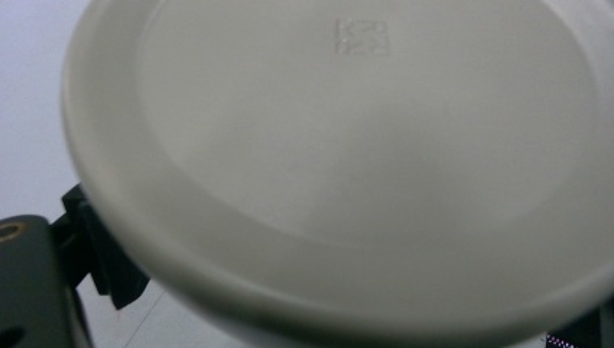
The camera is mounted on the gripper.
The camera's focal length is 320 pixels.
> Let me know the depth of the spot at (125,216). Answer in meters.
0.07 m
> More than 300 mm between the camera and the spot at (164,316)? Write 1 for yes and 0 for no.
0
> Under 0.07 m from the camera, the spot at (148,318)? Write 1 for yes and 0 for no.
0
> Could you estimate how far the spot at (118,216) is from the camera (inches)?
3 in
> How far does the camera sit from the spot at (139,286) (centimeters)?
8 cm
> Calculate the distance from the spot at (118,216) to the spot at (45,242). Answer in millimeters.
13 mm
